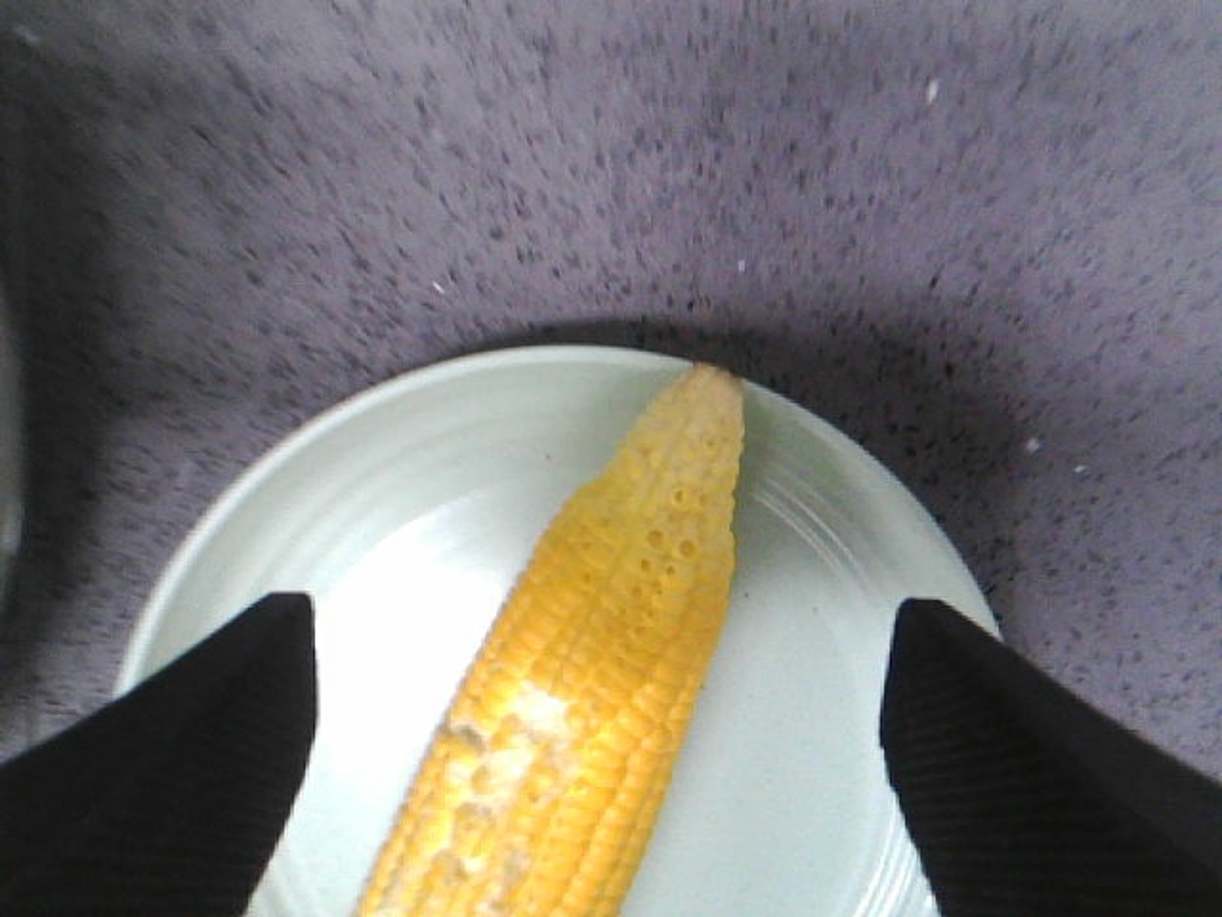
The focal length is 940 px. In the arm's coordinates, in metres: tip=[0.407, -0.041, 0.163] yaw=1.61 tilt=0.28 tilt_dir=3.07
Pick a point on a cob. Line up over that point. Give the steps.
Cob: pixel (594, 690)
Where the gripper would land: (590, 588)
Gap right in the picture ≈ 0.001 m
Gap up in the picture ≈ -0.017 m
Picture right, in the arm's axes = (cos(yaw), sin(yaw)) = (cos(1.61), sin(1.61)) = (-0.039, 0.999)
Picture up, in the arm's axes = (-sin(yaw), cos(yaw)) = (-0.999, -0.039)
Move = gap right × picture right + gap up × picture up = 0.001 × (-0.039, 0.999) + (-0.017) × (-0.999, -0.039) = (0.017, 0.002) m
New position = tip + move = (0.407, -0.041) + (0.017, 0.002) = (0.424, -0.039) m
Length of the move = √(0.017² + 0.002²) = 0.017 m
Lined up to begin with (within 0.02 m)? 0.017 < 0.02, so yes
